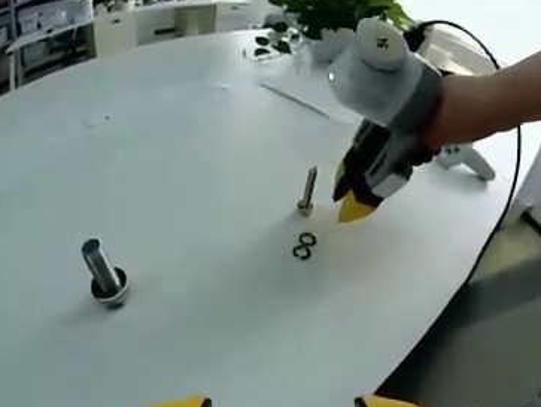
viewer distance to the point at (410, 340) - 0.25 metres
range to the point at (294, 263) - 0.31 metres
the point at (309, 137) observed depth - 0.51 metres
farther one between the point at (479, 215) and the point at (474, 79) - The point at (479, 215)
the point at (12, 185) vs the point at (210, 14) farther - The point at (210, 14)
